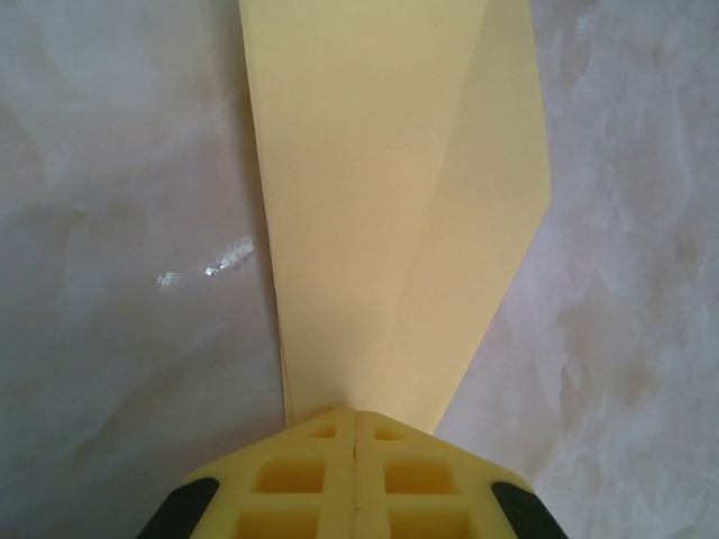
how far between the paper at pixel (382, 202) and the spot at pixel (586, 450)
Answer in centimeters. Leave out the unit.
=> 11.1
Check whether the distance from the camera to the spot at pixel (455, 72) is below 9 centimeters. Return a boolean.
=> False
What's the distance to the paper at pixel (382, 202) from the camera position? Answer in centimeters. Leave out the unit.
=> 10.2
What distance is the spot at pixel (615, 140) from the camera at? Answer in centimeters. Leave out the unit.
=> 16.2
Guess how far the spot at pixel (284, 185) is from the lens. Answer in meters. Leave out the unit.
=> 0.088
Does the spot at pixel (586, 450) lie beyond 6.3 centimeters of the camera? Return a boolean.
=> True
